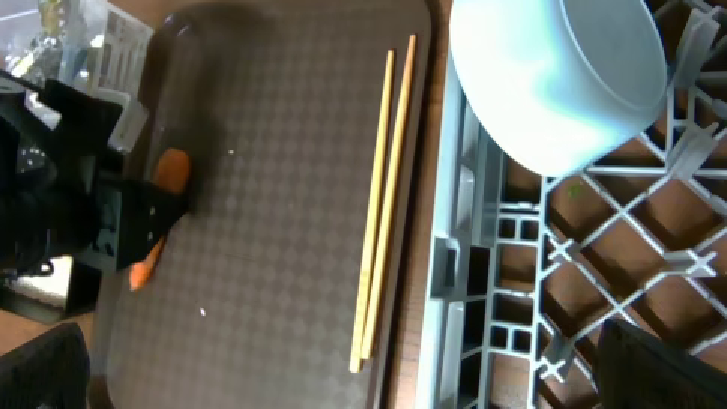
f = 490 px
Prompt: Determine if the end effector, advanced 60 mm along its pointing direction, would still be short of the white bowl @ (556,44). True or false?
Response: true

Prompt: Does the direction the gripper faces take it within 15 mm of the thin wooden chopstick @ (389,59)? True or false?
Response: false

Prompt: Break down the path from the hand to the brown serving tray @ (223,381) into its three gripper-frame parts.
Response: 104 mm left / 244 mm down / 225 mm forward

